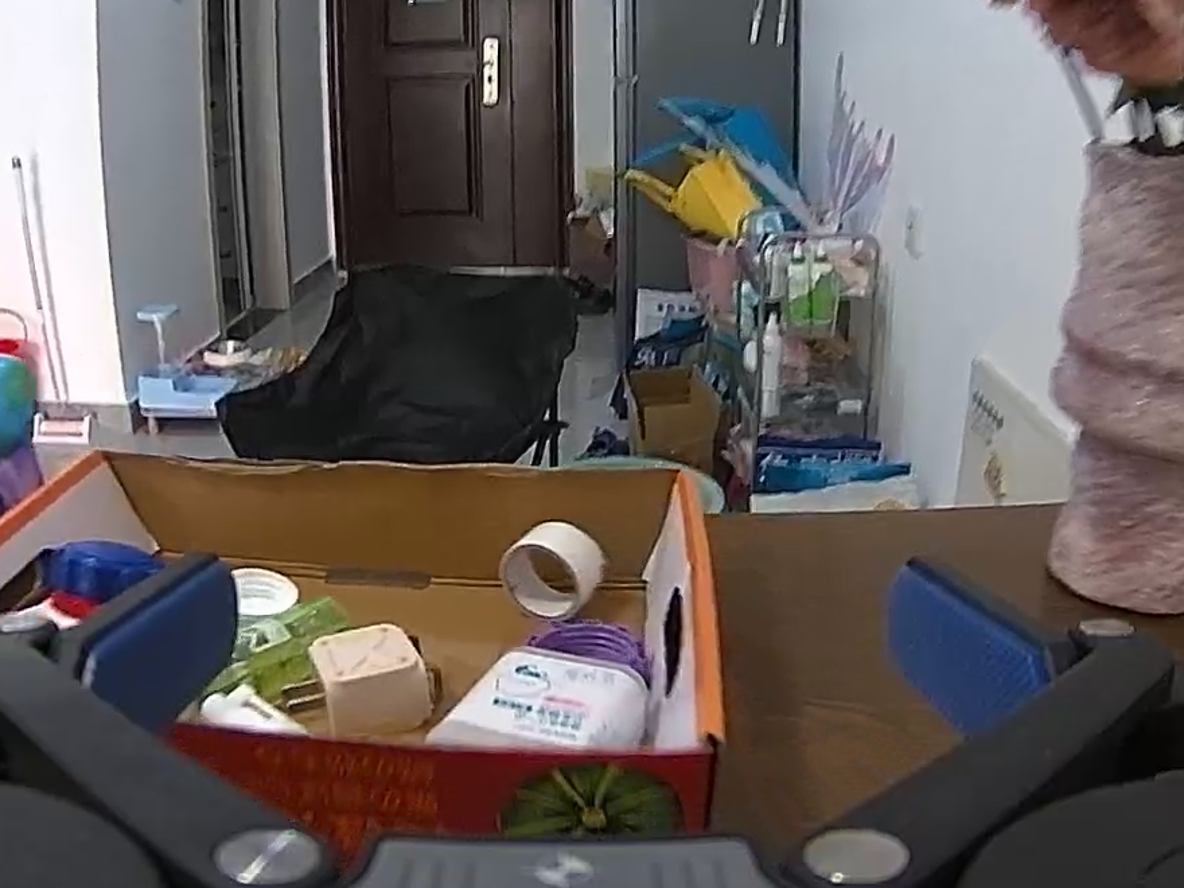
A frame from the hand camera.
narrower than 30 mm, the tape roll? Reply YES or NO.
NO
From where this photo was taken, how far away is the white pouch? I need it in millimeters. Use a full sentence.
By my estimate, the white pouch is 338 mm from the camera.
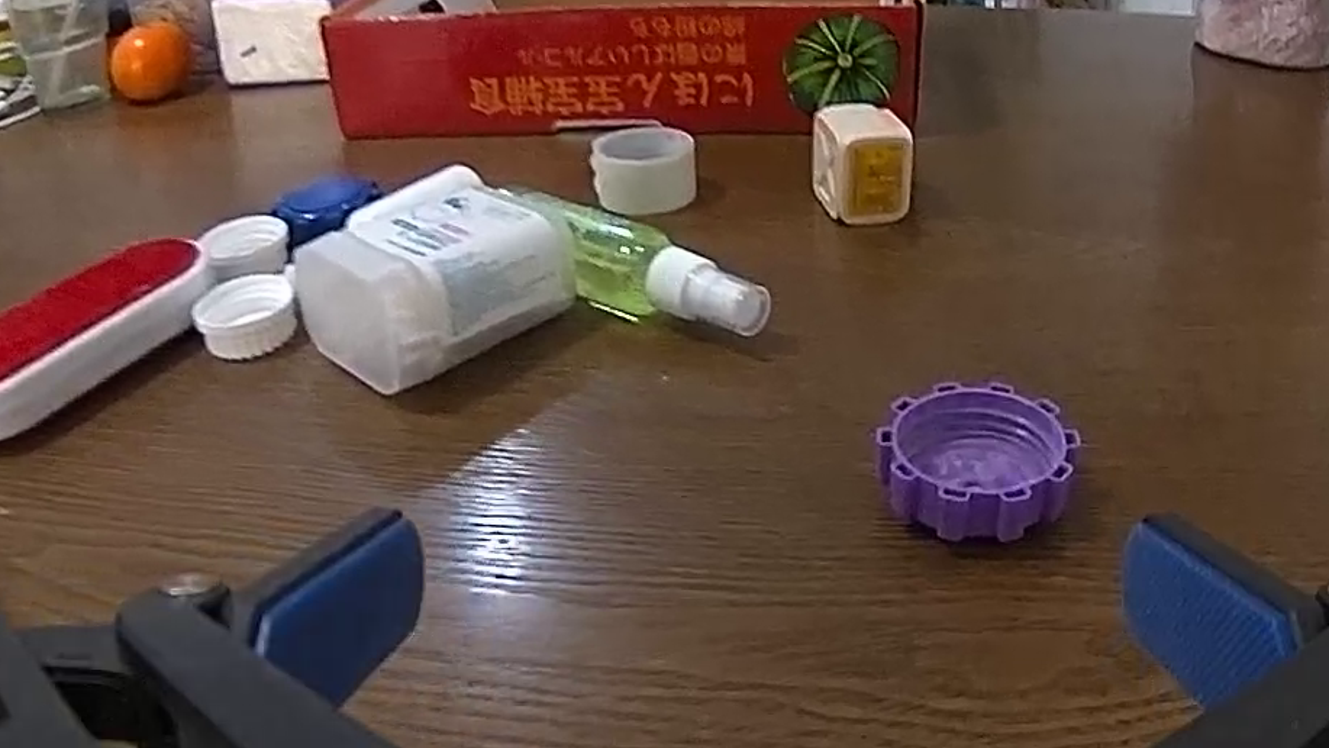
narrower than 26 mm, the purple cap? Reply YES or NO.
NO
From where this photo was taken, how far away is the purple cap? I need it in millimeters. Use a full sentence.
By my estimate, the purple cap is 282 mm from the camera.
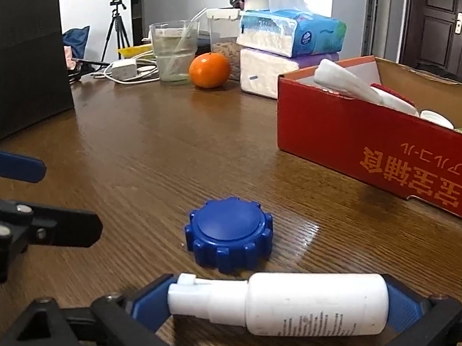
narrower than 130 mm, the blue ribbed cap? Reply YES or NO.
YES
From where this photo was taken, how far away is the red cardboard box? I need it in millimeters. Use a full sentence.
By my estimate, the red cardboard box is 215 mm from the camera.
